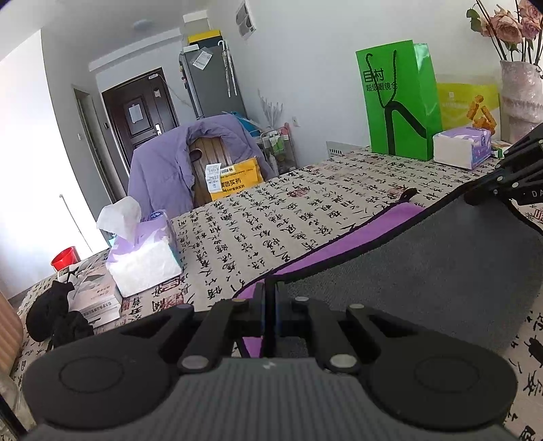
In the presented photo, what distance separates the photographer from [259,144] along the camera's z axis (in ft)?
6.274

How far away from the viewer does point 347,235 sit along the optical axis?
31.3 cm

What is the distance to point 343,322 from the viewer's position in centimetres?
8.4

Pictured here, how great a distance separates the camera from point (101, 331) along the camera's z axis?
26.6cm

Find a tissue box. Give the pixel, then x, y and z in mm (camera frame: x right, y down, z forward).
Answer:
[142, 251], at (-168, 33, 305)

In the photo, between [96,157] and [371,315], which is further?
[96,157]

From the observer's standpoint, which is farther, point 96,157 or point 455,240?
point 96,157

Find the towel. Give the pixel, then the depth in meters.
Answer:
(424, 271), 0.178 meters

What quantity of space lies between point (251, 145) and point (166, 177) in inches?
14.10

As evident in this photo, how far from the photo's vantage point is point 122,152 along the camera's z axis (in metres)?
3.850

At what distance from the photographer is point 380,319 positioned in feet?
0.254

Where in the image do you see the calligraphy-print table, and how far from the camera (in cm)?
[271, 217], 42.9 cm

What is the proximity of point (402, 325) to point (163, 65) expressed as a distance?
195.03 inches

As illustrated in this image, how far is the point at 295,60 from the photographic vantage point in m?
1.435

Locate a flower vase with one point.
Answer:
(519,95)

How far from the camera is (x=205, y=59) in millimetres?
2418

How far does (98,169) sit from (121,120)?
1522 millimetres

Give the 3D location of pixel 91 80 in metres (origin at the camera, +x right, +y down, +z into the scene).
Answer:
(-3.041, -2.490, 2.990)

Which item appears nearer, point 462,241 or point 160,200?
point 462,241

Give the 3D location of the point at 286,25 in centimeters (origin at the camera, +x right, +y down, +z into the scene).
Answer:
(10.9, -131.4, 127.7)

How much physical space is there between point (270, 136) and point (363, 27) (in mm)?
1175
